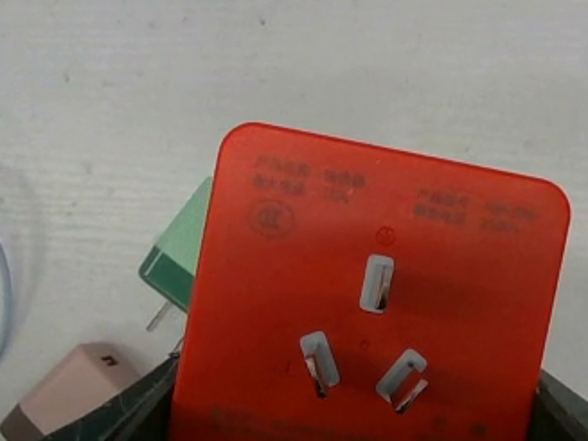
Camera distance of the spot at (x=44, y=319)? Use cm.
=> Estimated at 28.6 centimetres.
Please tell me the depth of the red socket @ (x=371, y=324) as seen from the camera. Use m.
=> 0.113 metres, roughly.
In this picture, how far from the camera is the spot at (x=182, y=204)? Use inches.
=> It's about 11.0 inches away.
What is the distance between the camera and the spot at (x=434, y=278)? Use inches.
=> 4.4 inches or so.
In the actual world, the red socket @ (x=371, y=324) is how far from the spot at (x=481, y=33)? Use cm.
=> I'd say 18.4 centimetres.
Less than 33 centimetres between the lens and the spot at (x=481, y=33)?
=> Yes
